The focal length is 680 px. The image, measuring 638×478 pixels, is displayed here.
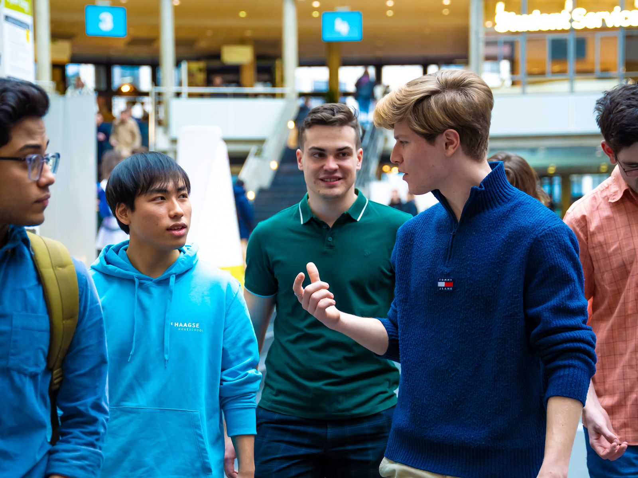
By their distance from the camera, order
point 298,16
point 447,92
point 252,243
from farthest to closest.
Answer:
point 298,16 → point 252,243 → point 447,92

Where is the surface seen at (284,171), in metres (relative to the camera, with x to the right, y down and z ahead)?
(-0.93, -1.82, 18.17)

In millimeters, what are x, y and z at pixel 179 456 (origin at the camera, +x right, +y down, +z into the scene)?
(-455, 712, 2211)

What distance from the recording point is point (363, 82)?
68.5 feet

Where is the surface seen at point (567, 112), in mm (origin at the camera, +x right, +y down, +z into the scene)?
(7637, -3901, 20781)

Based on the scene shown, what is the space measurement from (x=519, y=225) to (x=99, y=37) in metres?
28.3

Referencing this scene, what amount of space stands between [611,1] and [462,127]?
23.0m

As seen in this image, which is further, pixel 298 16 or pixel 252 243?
pixel 298 16

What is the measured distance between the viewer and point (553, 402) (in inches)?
65.7

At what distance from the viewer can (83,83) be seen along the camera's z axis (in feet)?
51.0

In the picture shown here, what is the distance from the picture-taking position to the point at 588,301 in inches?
103

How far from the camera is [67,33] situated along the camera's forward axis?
26.8m

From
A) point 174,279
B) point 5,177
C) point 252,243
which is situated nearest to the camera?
point 5,177

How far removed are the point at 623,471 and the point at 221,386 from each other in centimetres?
144

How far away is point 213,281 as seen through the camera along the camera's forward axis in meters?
2.43

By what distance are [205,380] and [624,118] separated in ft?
5.55

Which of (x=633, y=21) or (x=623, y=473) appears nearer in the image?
(x=623, y=473)

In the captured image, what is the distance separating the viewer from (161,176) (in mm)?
2414

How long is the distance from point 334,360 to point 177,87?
20.8m

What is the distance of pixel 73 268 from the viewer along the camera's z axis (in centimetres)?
166

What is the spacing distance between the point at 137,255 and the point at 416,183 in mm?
1060

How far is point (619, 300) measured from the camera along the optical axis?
8.13 feet

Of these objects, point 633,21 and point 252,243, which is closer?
point 252,243
